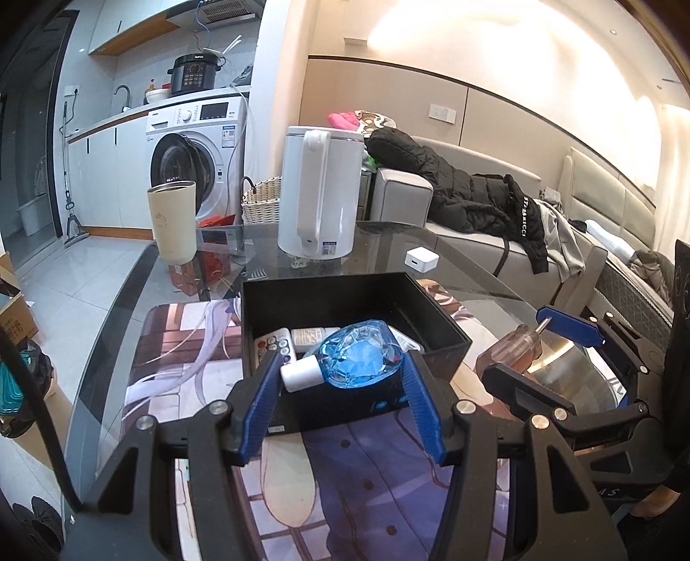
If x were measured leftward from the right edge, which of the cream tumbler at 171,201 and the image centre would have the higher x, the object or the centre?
the object
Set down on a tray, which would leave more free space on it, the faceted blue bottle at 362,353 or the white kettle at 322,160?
the faceted blue bottle
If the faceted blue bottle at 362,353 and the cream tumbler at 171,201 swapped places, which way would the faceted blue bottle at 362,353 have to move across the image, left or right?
left
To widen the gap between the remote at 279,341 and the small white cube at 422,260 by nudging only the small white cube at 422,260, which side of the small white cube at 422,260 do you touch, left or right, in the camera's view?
left
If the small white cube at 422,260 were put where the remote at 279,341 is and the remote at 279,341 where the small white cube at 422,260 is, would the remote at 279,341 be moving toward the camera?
no
